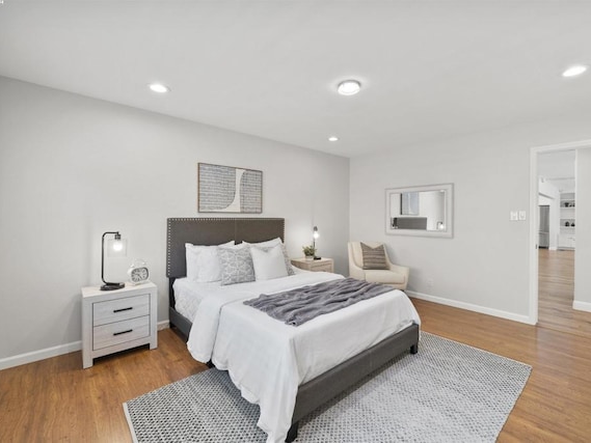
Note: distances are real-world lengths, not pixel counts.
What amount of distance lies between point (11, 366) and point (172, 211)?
1.96m

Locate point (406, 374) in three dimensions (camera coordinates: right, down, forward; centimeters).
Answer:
(97, 132, 241)

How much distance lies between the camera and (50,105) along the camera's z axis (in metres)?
2.82

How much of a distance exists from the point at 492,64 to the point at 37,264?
14.2 feet

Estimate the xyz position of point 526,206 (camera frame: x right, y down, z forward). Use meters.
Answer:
(2.93, -0.19, 3.45)

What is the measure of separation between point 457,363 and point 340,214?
339 cm

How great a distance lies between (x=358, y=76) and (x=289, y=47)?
0.69 meters

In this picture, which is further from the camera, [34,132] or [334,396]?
[34,132]

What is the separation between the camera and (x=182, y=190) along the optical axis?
3601mm

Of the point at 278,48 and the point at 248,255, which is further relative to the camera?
the point at 248,255

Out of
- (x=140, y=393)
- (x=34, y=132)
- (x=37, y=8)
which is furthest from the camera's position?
(x=34, y=132)

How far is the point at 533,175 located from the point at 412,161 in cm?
166

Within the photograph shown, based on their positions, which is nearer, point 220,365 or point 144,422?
point 144,422

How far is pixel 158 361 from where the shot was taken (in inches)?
108

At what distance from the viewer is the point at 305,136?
4.25 m

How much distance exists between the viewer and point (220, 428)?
184 centimetres

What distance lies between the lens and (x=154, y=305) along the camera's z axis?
296 cm

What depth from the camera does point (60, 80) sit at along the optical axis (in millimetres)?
2654

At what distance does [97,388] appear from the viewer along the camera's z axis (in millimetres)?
2323

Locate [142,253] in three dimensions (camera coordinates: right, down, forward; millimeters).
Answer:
(-1737, 368, 3341)

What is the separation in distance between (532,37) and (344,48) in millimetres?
1253

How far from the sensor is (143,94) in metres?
2.91

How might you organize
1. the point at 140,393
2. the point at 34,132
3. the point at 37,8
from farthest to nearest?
the point at 34,132
the point at 140,393
the point at 37,8
